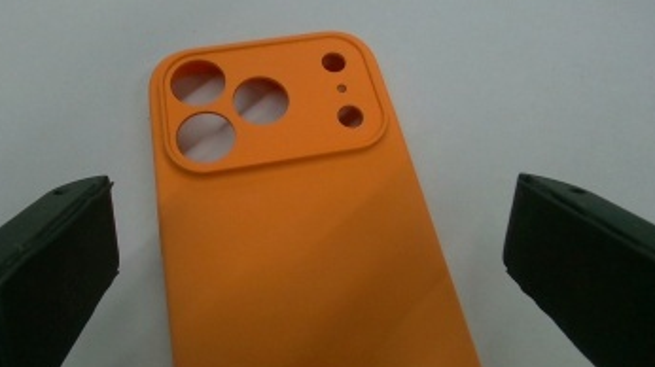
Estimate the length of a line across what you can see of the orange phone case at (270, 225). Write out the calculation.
Physical span ≈ 7.4 cm
Edges: (162, 236), (426, 210)
Apparent span = √((426 - 162)² + (236 - 210)²) = 265 px
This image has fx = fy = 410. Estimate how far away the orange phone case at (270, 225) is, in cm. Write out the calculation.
Depth = focal length · physical span / apparent span = 410 · 7.4 / 265 = 11.4 cm
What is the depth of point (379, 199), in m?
0.12
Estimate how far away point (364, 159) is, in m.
0.12
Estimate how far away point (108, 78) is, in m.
0.14
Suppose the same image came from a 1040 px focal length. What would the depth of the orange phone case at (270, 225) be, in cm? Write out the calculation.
Depth = focal length · physical span / apparent span = 1040 · 7.4 / 265 = 29.0 cm
